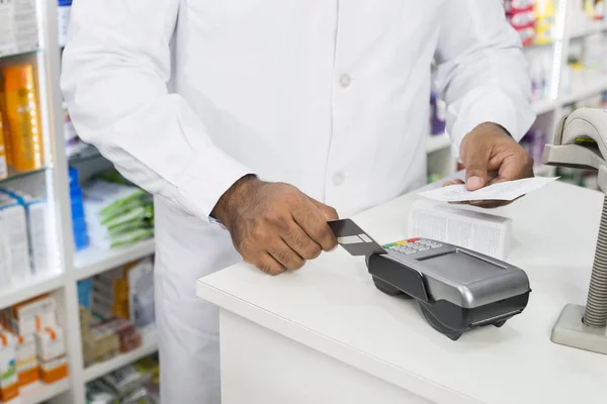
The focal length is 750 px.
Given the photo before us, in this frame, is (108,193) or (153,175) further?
(108,193)

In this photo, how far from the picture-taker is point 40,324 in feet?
6.61

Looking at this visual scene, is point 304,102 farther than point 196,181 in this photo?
Yes

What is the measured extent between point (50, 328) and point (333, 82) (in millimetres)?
1123

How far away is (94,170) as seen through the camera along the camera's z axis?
2246 millimetres

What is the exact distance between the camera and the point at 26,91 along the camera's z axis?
1820 millimetres

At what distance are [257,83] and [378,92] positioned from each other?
0.81 feet

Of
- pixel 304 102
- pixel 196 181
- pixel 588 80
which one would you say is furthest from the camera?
pixel 588 80

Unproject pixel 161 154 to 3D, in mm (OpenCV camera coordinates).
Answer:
(-232, -78, 1216)

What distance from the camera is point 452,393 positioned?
2.69 ft

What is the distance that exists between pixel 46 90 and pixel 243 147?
2.24 feet

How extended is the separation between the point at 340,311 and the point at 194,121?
440 mm

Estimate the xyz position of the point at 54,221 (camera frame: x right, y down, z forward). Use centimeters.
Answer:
(-65, 5, 195)

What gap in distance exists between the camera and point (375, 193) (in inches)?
60.1

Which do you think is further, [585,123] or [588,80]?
[588,80]

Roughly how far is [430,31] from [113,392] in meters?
1.43

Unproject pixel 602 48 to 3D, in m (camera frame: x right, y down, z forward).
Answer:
(1.64, -0.84, 4.09)

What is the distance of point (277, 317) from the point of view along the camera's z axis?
975 millimetres

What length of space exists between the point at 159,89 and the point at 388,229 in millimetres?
458

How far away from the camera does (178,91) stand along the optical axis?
1.45 m

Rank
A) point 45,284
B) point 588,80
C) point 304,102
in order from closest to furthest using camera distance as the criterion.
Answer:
point 304,102 → point 45,284 → point 588,80

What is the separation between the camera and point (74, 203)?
2031 mm

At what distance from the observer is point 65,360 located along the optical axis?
207 cm
